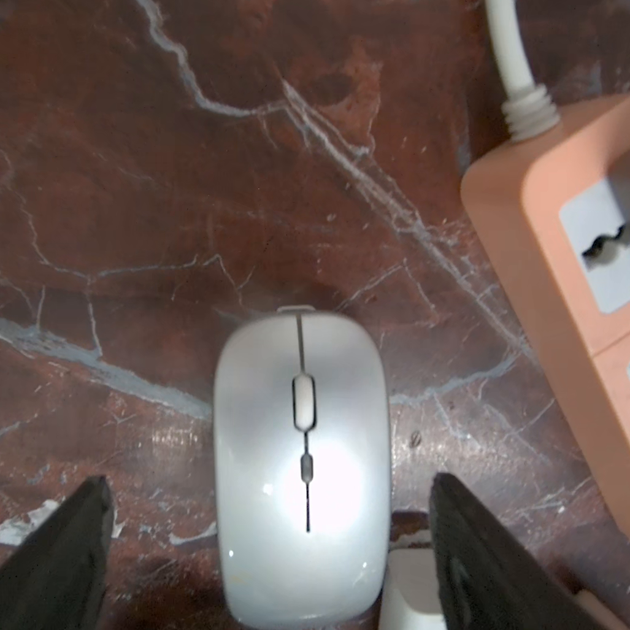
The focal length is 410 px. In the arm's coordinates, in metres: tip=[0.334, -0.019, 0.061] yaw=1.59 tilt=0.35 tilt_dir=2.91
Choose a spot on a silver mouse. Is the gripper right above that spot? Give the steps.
Silver mouse: at (300, 457)
Spot straight below the gripper: (261, 431)
Gap right in the picture: about 0.012 m
Gap up in the picture: about -0.008 m
Picture right, in the arm's axes = (cos(yaw), sin(yaw)) = (cos(1.59), sin(1.59)) = (-0.019, 1.000)
Picture up, in the arm's axes = (-sin(yaw), cos(yaw)) = (-1.000, -0.019)
Move = gap right * picture right + gap up * picture up = 0.012 * (-0.019, 1.000) + (-0.008) * (-1.000, -0.019) = (0.008, 0.012) m
New position = tip + move = (0.334, -0.019) + (0.008, 0.012) = (0.342, -0.007) m
Length of the move = sqrt(0.008^2 + 0.012^2) = 0.014 m
Lined up (within 0.02 m)? 0.014 < 0.02, so yes
